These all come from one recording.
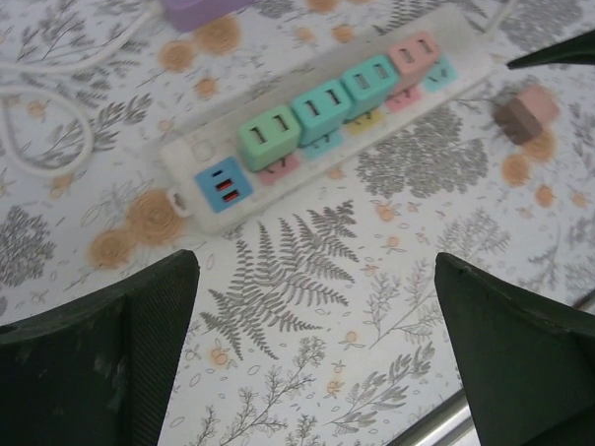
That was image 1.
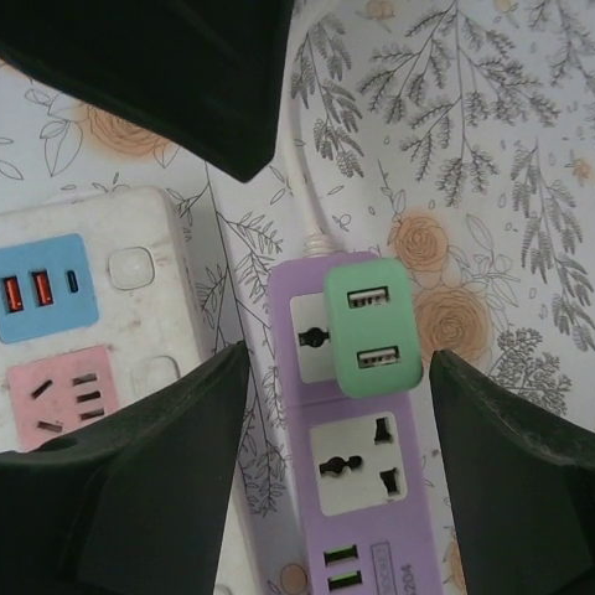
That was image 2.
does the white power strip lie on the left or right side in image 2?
left
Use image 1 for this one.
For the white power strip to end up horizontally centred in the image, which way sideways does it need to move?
left
